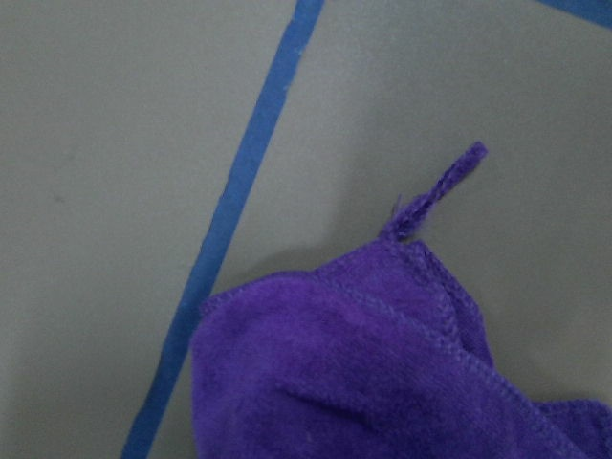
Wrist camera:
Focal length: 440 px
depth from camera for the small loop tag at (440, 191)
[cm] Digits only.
16.6
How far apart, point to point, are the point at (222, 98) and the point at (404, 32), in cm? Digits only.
7.3
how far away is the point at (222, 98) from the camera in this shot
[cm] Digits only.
16.8
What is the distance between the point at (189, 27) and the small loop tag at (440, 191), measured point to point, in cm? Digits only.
11.3
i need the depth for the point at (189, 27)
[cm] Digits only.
16.7
